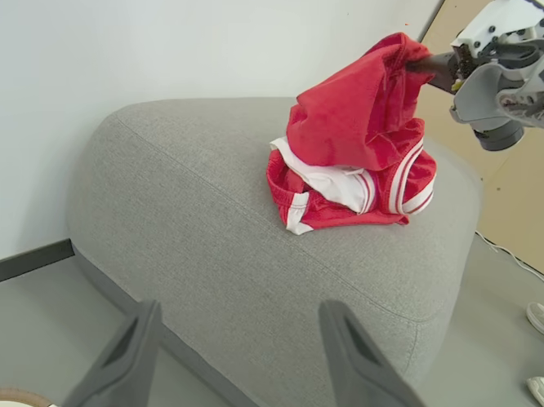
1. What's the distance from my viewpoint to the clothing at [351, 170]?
46.7 cm
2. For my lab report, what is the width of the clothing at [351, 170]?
17.8 cm
